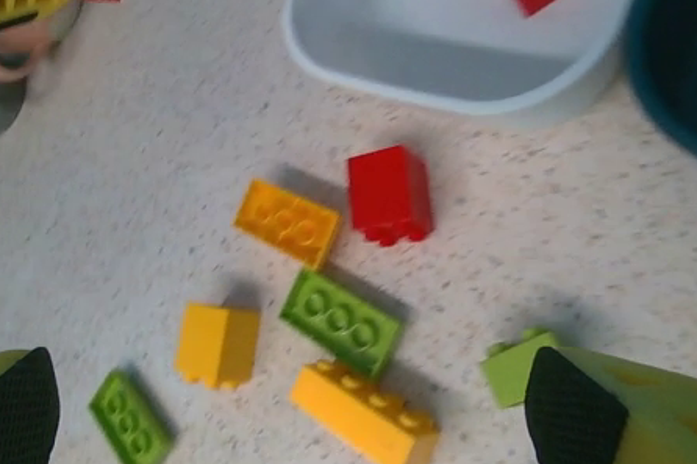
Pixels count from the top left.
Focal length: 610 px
Which way, left or right, should you tell someone standing behind the camera and facing the same way to turn so the green lego located at <507, 366> is straight ahead? Format: JSON
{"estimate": "right"}
Would choosing the green lego located at <507, 366> be an error if the request was for whichever of the green lego located at <507, 366> and the yellow brick located at <396, 436> is further right in the image? Format: JSON
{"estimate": "no"}
Reading the picture upward from its lower edge, which comes last, the green brick located at <358, 333> or the yellow brick located at <396, 436>? Format: JSON
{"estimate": "the green brick"}
